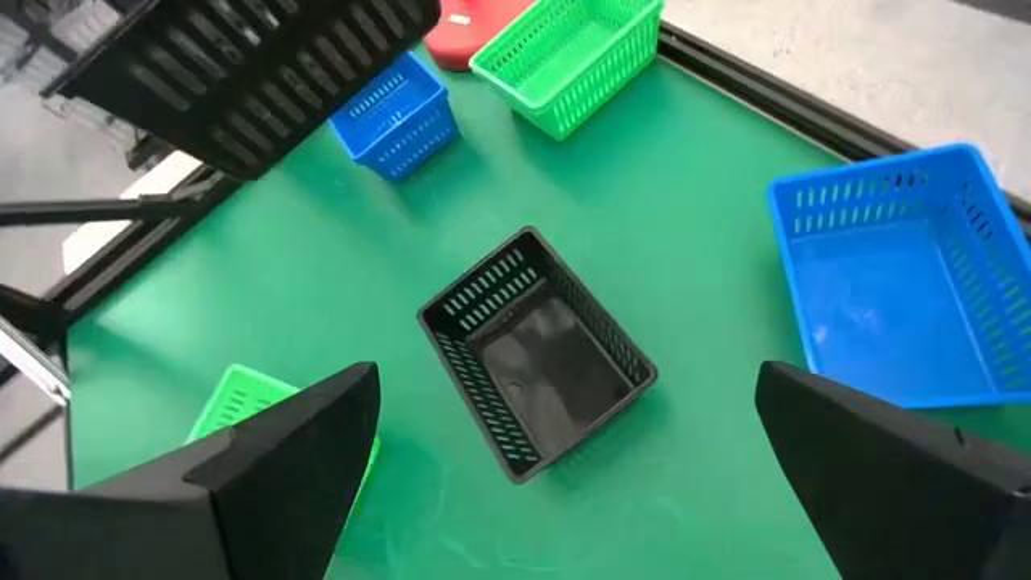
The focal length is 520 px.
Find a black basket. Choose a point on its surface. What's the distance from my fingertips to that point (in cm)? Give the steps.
Where the fingertips would meet: pixel (568, 382), depth: about 10.9 cm
Black basket: pixel (542, 360), depth: about 39.6 cm
Ahead = object depth - fingertip depth = 39.6 - 10.9 = 28.7 cm
Right of the fingertips: about 0.8 cm
Down from the fingertips: about 3.2 cm
Distance = sqrt(ahead^2 + right^2 + down^2) = sqrt(28.7^2 + 0.8^2 + 3.2^2) = 28.9 cm
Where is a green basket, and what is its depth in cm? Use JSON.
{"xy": [559, 62], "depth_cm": 52.8}
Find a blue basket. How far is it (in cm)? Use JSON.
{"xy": [907, 256], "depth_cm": 33.8}
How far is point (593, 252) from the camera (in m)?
0.429
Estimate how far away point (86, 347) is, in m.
0.619
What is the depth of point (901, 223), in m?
0.348
